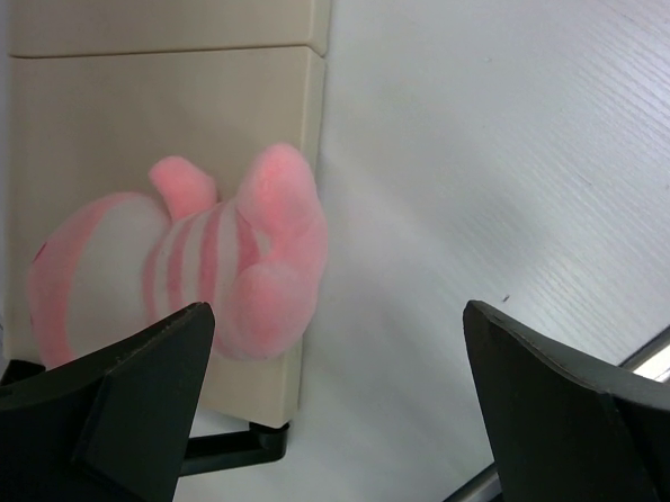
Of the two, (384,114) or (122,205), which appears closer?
(122,205)

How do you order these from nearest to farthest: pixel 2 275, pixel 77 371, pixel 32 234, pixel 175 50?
pixel 77 371 < pixel 175 50 < pixel 32 234 < pixel 2 275

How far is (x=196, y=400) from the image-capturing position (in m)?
0.136

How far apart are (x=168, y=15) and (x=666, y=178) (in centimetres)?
30.0

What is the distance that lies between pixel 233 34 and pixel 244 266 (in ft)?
0.504

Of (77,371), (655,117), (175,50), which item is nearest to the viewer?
(77,371)

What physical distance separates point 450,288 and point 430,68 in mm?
128

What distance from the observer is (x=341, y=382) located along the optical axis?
0.284 meters

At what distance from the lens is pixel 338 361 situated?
28.4cm

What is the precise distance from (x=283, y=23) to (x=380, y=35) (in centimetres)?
5.7

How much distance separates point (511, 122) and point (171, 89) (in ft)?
0.678

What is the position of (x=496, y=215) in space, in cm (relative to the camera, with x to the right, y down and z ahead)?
(9.1, -2.0, 24.9)

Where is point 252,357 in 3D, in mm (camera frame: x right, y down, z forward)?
(-37, 48, 196)

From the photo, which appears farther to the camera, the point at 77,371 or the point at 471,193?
the point at 471,193

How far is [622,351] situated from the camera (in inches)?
9.24

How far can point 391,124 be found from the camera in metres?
0.263

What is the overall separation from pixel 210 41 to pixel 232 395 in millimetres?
221

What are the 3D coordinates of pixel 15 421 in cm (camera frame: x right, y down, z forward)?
(-4.8, 2.6, 6.5)

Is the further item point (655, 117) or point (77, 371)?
point (655, 117)

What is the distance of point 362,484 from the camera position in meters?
0.285

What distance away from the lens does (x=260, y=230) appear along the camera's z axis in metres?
0.200

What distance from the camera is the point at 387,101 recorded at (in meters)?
0.262

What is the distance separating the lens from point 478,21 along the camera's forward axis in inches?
9.58
